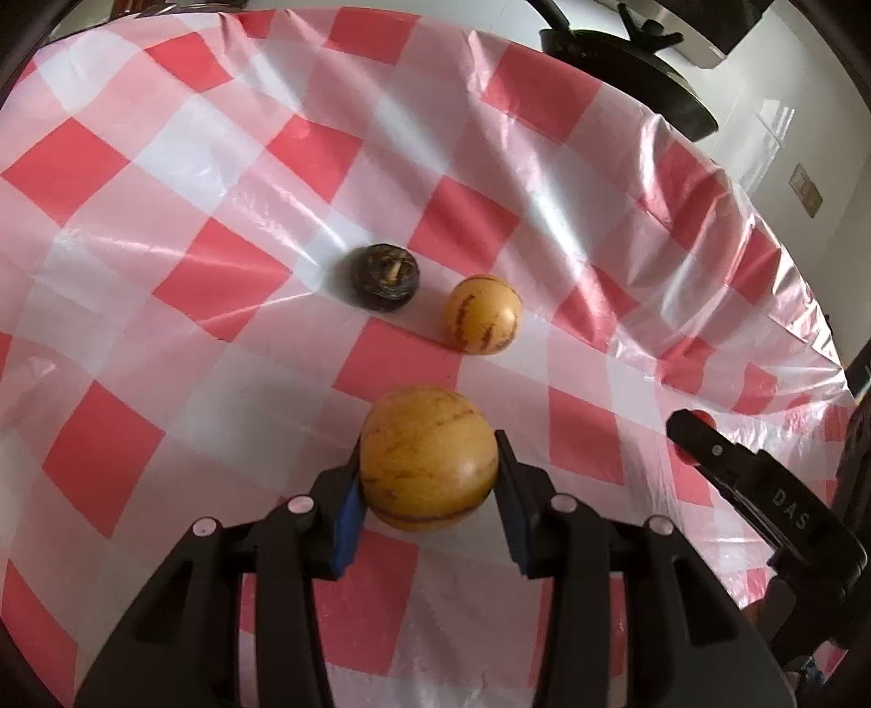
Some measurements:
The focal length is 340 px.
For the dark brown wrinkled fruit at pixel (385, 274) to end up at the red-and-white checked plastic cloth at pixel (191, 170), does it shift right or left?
Left.
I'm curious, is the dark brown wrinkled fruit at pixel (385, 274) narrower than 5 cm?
Yes.
